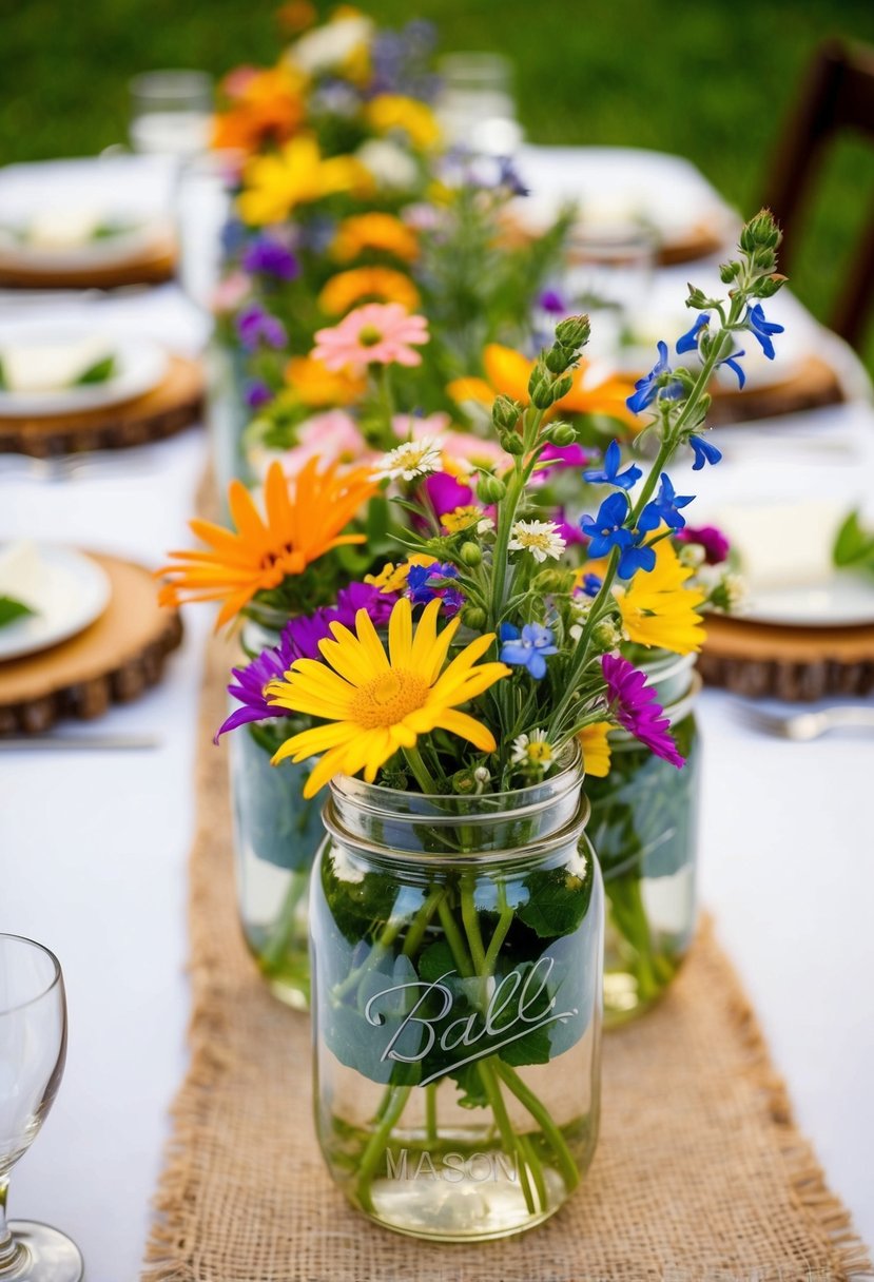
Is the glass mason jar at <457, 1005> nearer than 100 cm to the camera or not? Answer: yes
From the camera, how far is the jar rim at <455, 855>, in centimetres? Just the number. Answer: 64.8
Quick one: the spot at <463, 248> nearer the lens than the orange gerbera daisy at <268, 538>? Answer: no
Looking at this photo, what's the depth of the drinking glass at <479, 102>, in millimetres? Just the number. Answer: 2093
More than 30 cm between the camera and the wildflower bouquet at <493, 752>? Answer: yes
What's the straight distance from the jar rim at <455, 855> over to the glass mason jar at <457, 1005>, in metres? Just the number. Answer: 0.045
